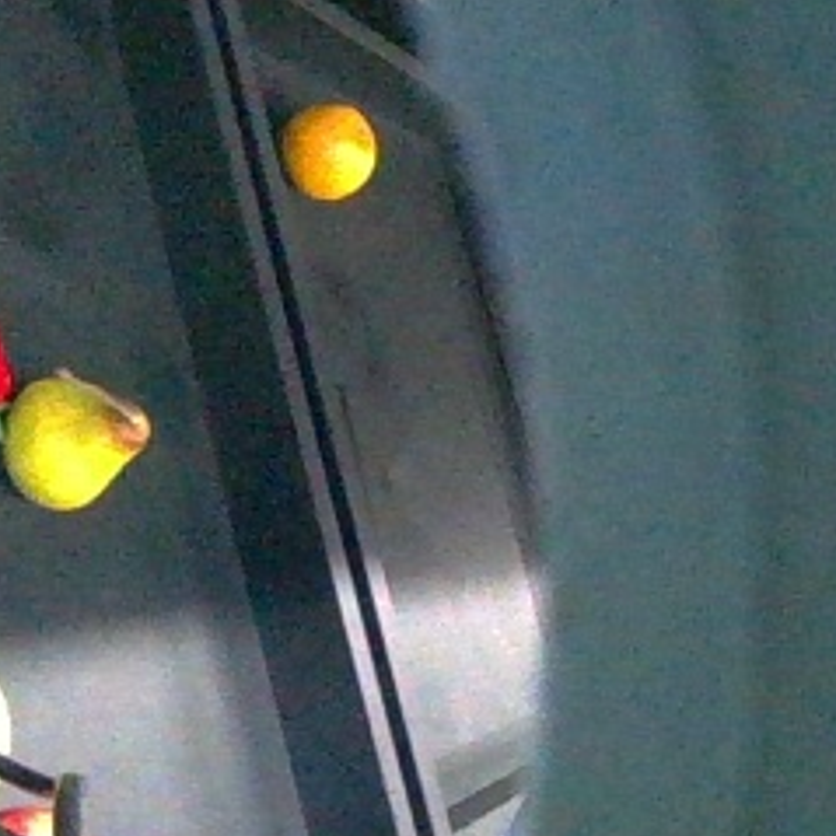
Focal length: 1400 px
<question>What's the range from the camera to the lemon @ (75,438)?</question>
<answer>73.1 cm</answer>
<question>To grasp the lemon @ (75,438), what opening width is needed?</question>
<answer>6.5 cm</answer>
